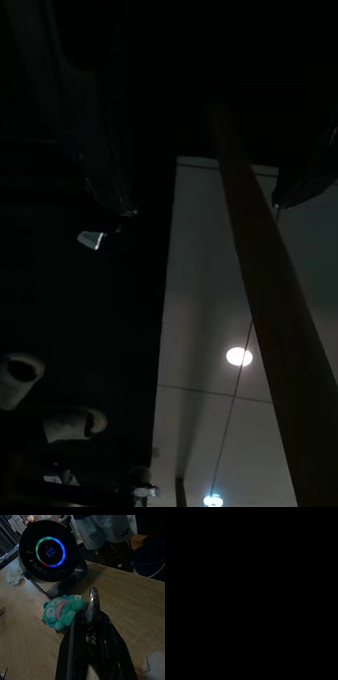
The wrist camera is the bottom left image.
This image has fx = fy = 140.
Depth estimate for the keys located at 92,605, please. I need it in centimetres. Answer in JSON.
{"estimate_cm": 8.6}
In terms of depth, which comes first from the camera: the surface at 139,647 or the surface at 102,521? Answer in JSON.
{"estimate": "surface at 139,647"}
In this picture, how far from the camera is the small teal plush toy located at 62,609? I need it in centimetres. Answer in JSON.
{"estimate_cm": 26.8}
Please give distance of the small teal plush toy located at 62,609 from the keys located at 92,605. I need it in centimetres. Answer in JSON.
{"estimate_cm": 18.8}
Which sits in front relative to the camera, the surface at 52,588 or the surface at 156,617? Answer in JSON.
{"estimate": "surface at 156,617"}
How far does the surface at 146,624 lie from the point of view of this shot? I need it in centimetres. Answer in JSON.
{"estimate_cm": 20.2}
